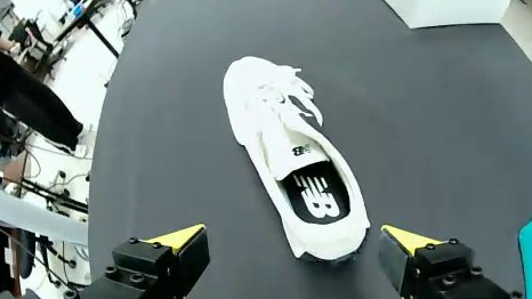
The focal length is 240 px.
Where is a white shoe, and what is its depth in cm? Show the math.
Pixel: (296, 159)
Edge pixels: (258, 174), (328, 140)
Apparent span = √((328 − 258)² + (174 − 140)²) = 78 px
True span ≈ 7.4 cm
Depth = focal length × true span / apparent span = 240 × 7.4 / 78 = 22.8 cm
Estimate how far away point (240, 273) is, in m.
0.253
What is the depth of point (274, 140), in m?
0.222
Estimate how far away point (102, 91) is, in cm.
163.6
